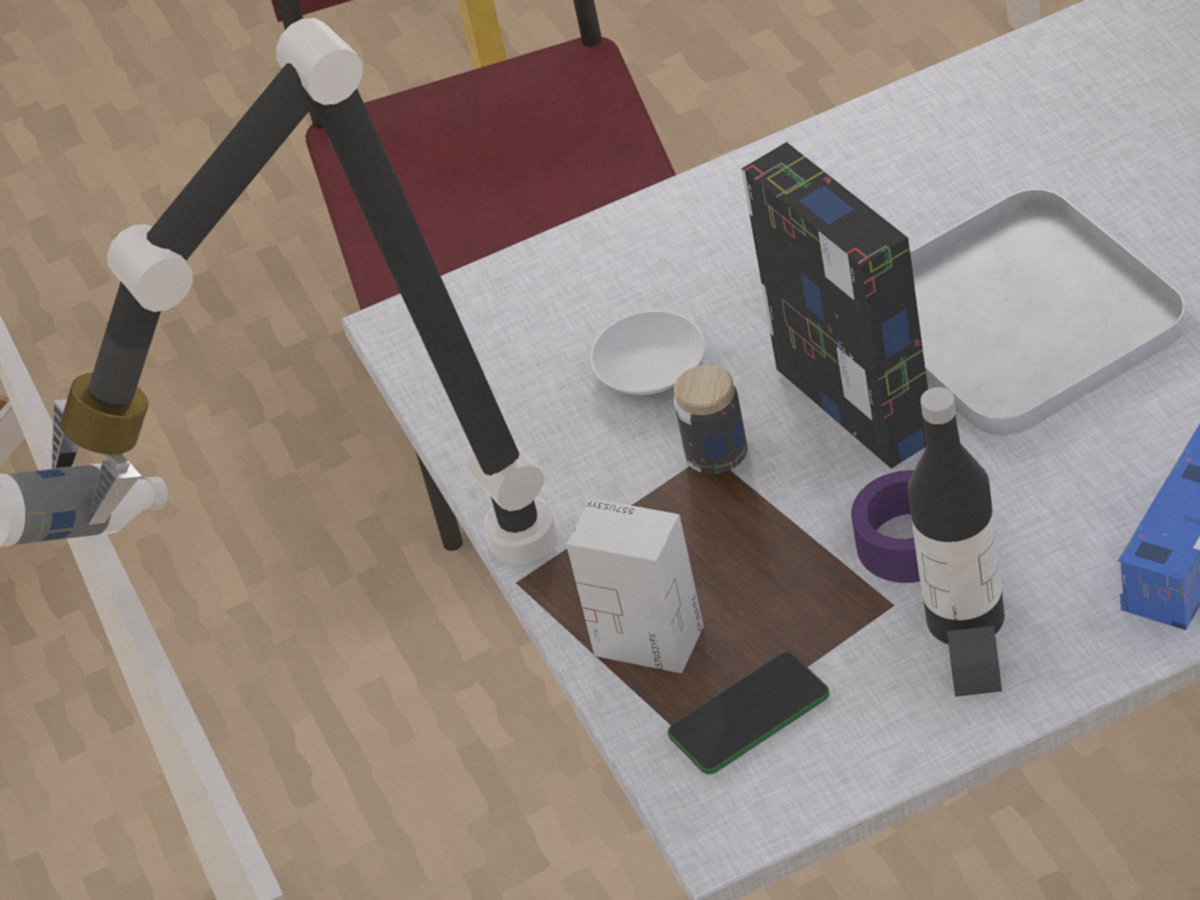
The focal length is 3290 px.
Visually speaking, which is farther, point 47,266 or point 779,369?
point 47,266

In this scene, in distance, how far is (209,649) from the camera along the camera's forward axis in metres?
4.422

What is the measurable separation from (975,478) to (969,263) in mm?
547

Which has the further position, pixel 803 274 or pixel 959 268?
pixel 959 268

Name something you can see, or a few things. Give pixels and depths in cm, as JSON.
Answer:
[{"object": "phone", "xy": [748, 713], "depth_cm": 313.1}, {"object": "box", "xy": [839, 302], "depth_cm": 322.4}]

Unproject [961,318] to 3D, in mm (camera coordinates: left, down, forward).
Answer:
(-380, -138, 3463)

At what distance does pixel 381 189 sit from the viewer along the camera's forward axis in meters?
2.947

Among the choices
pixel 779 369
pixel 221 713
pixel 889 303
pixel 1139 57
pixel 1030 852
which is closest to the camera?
pixel 889 303

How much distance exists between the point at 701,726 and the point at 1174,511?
19.47 inches

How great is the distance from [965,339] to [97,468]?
3.162 ft

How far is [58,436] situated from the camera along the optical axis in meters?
2.976

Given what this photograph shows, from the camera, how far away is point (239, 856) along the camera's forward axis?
2.778 meters

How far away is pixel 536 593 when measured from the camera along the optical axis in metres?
3.294

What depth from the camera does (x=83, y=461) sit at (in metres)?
4.716

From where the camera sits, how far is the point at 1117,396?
10.998 ft

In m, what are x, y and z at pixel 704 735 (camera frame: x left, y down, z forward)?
(-0.099, 0.271, 3.122)

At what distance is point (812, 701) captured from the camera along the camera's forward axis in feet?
10.265

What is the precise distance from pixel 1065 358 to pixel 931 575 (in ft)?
1.325
